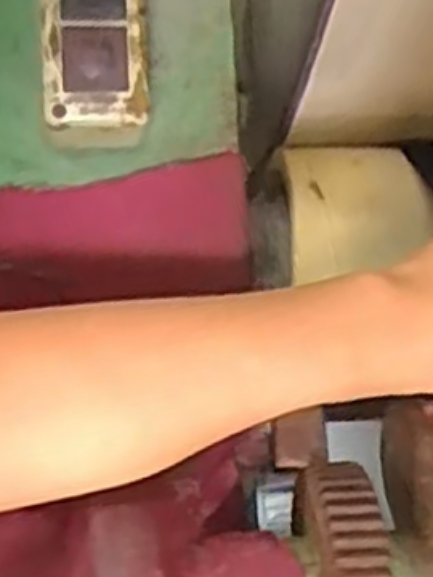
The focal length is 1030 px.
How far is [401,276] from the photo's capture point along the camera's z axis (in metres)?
0.414

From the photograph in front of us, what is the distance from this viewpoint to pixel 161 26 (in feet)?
1.492

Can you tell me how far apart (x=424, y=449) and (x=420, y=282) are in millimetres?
66

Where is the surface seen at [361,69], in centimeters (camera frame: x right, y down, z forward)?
(8.6, -13.0, 62.1)

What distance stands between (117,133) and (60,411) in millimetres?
124

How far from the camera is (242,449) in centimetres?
41.1

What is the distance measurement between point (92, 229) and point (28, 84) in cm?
6.5

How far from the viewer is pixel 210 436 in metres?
0.382

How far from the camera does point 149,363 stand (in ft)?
1.225

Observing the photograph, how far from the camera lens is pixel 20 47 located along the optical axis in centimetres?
42.4

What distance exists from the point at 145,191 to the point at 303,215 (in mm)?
235

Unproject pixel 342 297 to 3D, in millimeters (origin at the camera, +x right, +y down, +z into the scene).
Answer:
(49, 4, 405)

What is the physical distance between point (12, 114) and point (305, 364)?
0.534 feet

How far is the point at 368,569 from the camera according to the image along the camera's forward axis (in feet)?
1.121

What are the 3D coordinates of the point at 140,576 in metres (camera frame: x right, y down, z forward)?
(-0.026, 0.097, 0.341)

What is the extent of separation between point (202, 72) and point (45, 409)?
0.573 ft

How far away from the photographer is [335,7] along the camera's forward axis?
563mm

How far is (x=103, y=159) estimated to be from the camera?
43.1 cm
